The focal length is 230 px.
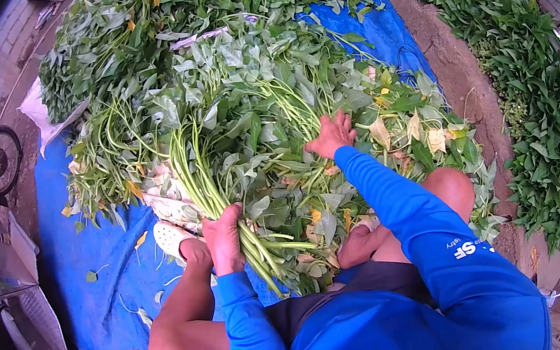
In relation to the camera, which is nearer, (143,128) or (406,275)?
(406,275)

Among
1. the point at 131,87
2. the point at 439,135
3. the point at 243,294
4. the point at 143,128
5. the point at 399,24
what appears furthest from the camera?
the point at 399,24

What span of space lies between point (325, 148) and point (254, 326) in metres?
0.417

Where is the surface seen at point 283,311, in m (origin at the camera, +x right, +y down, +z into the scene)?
(-0.001, 0.302, 0.448)

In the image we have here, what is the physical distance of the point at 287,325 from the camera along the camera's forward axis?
41.8 centimetres

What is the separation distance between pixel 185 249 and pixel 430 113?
3.114 feet

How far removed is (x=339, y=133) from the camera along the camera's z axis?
558mm

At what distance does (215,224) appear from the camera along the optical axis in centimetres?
42.3

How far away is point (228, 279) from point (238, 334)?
0.340 feet

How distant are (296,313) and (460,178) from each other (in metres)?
0.470

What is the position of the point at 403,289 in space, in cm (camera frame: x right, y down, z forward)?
(24.6, 23.5, 37.8)

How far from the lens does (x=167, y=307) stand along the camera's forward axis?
1.318 feet

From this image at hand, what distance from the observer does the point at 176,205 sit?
29.16 inches

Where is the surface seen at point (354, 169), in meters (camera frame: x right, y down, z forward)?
(0.153, -0.012, 0.457)

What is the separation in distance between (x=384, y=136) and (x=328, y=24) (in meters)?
0.673

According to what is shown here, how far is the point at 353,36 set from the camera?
0.885 meters

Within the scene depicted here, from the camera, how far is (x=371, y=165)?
431mm

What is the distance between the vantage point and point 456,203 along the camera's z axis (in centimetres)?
33.8

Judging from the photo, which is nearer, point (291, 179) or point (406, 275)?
point (406, 275)

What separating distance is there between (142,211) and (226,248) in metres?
0.584

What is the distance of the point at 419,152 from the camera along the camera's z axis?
61.4 centimetres

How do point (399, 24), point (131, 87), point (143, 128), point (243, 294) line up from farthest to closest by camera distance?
point (399, 24) → point (143, 128) → point (131, 87) → point (243, 294)

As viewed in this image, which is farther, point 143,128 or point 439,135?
point 143,128
